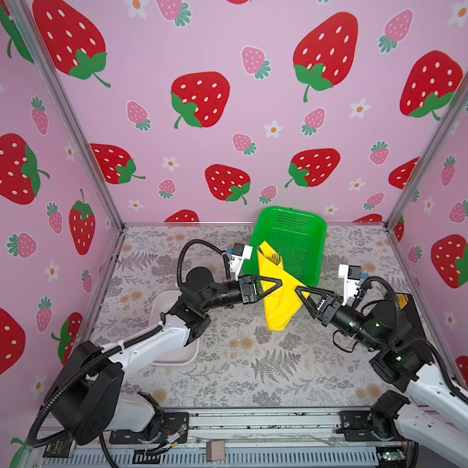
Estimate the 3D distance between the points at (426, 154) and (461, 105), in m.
0.173
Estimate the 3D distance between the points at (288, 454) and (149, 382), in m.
0.424
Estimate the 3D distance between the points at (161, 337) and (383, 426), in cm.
54.7
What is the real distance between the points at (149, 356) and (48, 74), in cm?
82.1
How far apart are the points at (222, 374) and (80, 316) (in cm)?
54.5
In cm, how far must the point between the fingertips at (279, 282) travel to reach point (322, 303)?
11.2
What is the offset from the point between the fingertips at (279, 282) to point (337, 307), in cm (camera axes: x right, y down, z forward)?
11.0, 4.2, -8.9
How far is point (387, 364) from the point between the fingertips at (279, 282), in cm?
27.5
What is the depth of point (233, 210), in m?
1.209
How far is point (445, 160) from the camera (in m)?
0.950
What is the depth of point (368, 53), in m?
0.797
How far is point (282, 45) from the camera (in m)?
0.786
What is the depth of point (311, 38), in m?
0.765
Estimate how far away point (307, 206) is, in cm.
121.5
